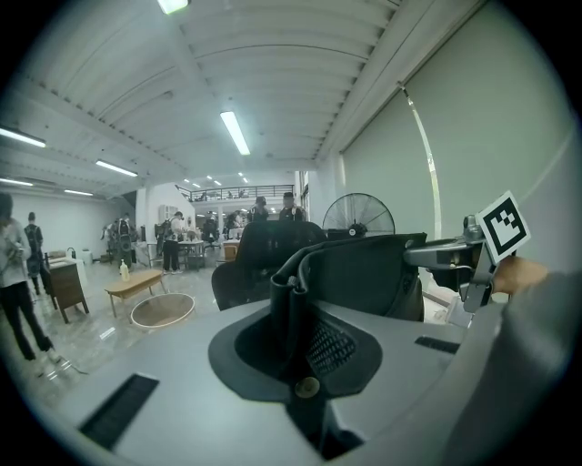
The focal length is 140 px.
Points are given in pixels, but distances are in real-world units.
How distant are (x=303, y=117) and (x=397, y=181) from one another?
1847mm

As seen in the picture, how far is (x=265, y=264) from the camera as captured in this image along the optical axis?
1.579 ft

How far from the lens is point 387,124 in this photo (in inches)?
49.57

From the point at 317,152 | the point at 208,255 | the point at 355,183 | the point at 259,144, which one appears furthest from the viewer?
the point at 208,255

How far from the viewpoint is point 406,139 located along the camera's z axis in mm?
1060

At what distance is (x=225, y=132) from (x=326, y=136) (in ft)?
6.662

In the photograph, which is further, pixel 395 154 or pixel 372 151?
pixel 372 151

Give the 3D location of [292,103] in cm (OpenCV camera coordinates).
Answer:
(3.4, -192.6, 164.3)

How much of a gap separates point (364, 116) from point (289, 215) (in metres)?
1.964

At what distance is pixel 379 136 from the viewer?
1.467m

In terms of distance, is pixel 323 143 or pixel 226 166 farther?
pixel 226 166

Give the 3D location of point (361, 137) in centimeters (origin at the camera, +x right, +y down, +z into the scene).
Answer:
(117.6, -153.6, 187.6)

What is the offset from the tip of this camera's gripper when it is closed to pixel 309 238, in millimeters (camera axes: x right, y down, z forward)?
(69, -22, 428)

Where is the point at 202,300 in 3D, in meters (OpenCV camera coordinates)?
(-1.433, 1.145, 1.892)

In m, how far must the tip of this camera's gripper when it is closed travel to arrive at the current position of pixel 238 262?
0.388

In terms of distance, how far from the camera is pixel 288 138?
103.34 inches

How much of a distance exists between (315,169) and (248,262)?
3807 millimetres

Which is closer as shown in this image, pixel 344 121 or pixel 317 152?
pixel 344 121

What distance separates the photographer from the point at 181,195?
457.1 cm

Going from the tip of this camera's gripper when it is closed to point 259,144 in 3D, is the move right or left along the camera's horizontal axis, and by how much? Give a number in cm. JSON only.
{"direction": "left", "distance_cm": 68.8}

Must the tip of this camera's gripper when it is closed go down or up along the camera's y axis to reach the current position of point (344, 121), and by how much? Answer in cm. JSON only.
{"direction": "up", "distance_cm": 183.7}

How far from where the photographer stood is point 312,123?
2.130 m

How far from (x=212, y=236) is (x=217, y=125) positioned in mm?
3676

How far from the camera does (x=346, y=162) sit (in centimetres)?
250.7

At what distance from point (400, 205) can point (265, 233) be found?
1573 mm

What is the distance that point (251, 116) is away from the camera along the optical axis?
187.4cm

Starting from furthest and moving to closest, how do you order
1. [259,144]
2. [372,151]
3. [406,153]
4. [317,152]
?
[317,152]
[259,144]
[372,151]
[406,153]
